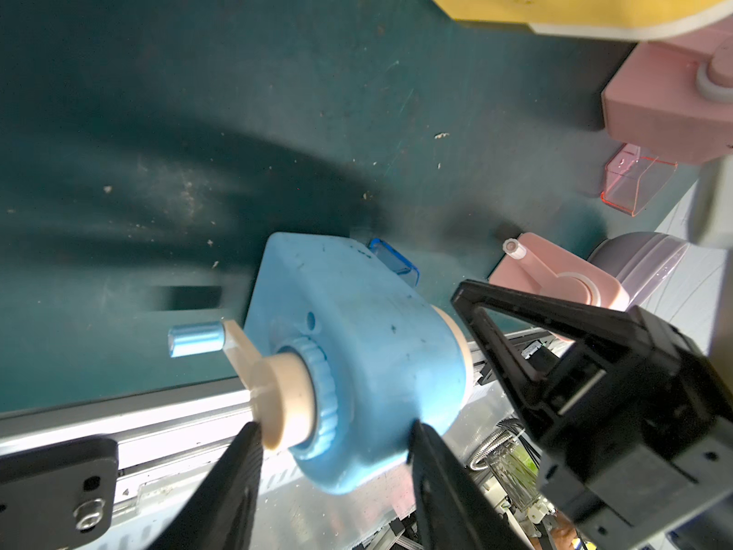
In this photo, of the spot at pixel column 700, row 486 and the spot at pixel column 51, row 248, the more distant one is the spot at pixel column 700, row 486.
In this photo, of the spot at pixel column 381, row 276 and the spot at pixel column 35, row 110, the more distant one is the spot at pixel column 381, row 276.
In this photo, of the light-blue plastic pencil sharpener near column 354, row 333 and the spot at pixel column 210, row 458, the more distant one is the spot at pixel column 210, row 458.
The spot at pixel column 364, row 110 is at a depth of 120 millimetres.
The distance of the spot at pixel column 381, row 276 from the light-blue plastic pencil sharpener near column 354, row 333 is about 39 millimetres.
